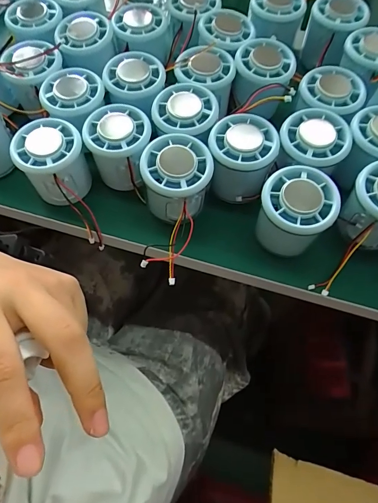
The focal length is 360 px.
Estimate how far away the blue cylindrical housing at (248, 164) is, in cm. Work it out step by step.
Edges: (243, 113), (243, 203)
True size: about 7.7 cm
Apparent size = 203 - 113 = 90 px
Depth = focal length * true size / apparent size = 360 * 7.7 / 90 = 30.8 cm
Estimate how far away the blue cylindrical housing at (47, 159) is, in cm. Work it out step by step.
Edges: (51, 118), (51, 204)
True size: about 7.5 cm
Apparent size = 204 - 118 = 86 px
Depth = focal length * true size / apparent size = 360 * 7.5 / 86 = 31.4 cm
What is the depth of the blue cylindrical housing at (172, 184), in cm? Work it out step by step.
Edges: (173, 133), (173, 224)
True size: about 7.6 cm
Apparent size = 224 - 133 = 91 px
Depth = focal length * true size / apparent size = 360 * 7.6 / 91 = 30.1 cm
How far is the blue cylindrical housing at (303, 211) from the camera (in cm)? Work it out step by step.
Edges: (296, 165), (296, 256)
True size: about 7.3 cm
Apparent size = 256 - 165 = 91 px
Depth = focal length * true size / apparent size = 360 * 7.3 / 91 = 28.9 cm
